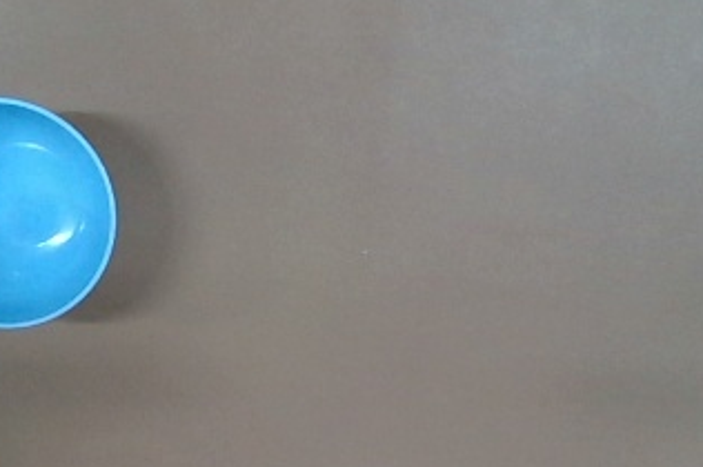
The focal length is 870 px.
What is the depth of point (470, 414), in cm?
57.8
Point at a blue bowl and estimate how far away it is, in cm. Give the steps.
Position in the image: (1, 210)
Endpoints: (0, 98), (0, 328)
Span in pixels = 328 - 98 = 230 px
Physical span ≈ 13.4 cm
Depth = focal length × physical span / span in pixels = 870 × 13.4 / 230 = 50.7 cm
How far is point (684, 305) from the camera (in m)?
0.562
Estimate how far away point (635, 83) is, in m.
0.534
